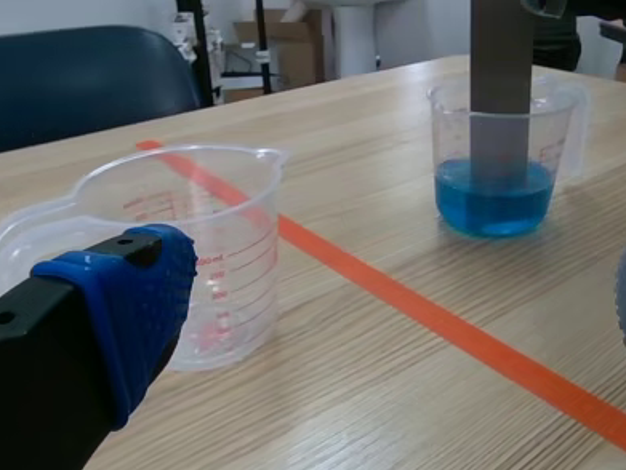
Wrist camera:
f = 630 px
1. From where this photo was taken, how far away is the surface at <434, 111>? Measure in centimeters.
Somewhere near 39.0cm.
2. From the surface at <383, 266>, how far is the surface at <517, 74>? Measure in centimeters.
~14.3cm
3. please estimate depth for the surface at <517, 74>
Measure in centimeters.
Estimated at 38.2cm.
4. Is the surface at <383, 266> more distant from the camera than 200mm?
Yes.
